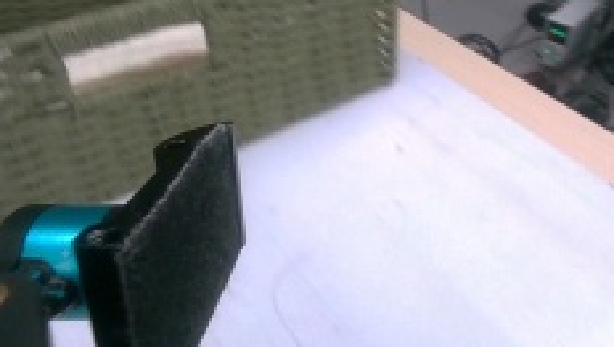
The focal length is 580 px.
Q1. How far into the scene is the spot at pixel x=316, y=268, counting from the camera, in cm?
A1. 33cm.

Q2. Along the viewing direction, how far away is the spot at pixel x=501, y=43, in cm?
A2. 176cm.

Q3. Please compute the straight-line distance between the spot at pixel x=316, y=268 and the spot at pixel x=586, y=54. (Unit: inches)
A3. 61in.

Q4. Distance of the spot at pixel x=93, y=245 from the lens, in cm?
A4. 7cm.

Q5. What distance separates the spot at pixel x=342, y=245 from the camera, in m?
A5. 0.34m.

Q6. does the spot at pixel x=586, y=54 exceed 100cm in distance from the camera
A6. Yes.

